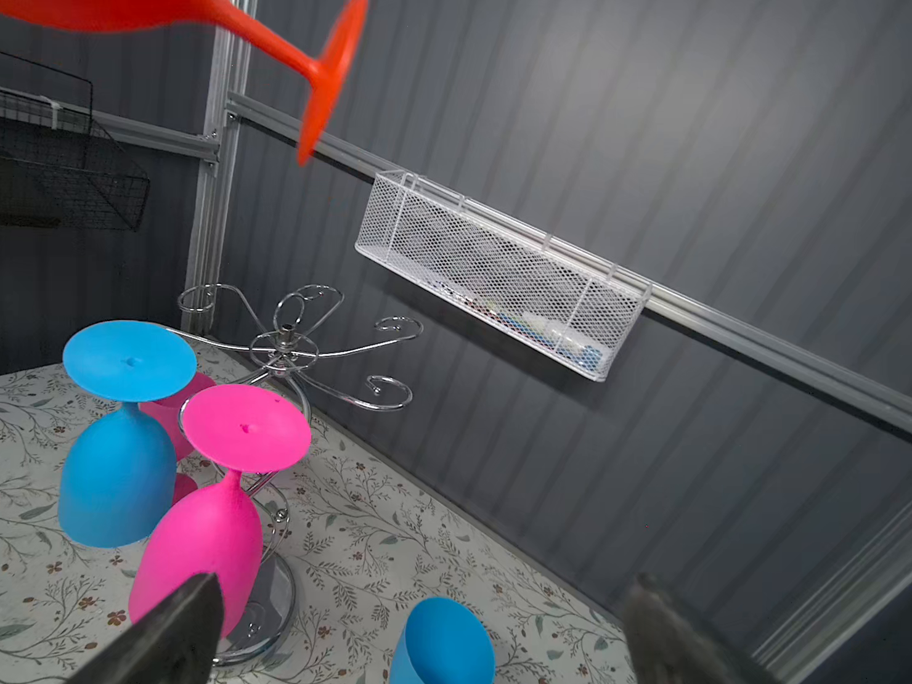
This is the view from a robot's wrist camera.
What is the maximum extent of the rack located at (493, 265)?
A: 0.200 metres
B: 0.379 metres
B
